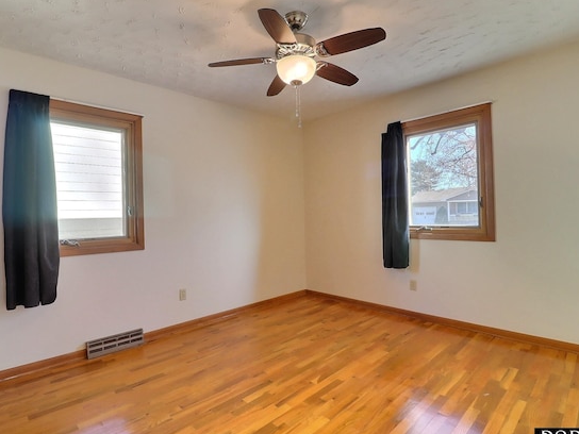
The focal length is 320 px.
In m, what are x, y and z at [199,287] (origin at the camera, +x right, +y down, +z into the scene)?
(-0.98, 0.77, 3.47)

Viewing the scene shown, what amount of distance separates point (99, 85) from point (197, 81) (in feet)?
2.80

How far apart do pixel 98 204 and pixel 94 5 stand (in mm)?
1588

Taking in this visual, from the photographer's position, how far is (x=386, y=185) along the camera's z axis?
370 cm

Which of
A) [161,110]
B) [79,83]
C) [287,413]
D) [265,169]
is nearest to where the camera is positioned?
[287,413]

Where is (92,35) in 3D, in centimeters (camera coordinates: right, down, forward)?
(-139, -127, 221)

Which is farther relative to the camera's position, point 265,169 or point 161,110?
point 265,169

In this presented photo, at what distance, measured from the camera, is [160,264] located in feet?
10.4

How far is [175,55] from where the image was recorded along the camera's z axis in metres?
2.55

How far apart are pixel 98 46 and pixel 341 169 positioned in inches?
115

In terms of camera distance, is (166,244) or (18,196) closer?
(18,196)

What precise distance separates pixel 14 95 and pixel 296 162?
125 inches

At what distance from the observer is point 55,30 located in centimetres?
212

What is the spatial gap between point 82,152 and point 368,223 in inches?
123

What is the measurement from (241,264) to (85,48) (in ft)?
8.46

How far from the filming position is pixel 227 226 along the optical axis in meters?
3.76

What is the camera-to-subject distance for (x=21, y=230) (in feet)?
7.45

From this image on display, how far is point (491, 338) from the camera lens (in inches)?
120

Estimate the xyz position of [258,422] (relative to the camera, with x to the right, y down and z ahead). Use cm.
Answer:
(-18, 117, 182)

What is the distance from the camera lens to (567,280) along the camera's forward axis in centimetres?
278

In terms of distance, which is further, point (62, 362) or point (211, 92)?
point (211, 92)

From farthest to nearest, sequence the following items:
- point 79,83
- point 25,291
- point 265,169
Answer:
point 265,169, point 79,83, point 25,291

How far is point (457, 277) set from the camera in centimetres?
336
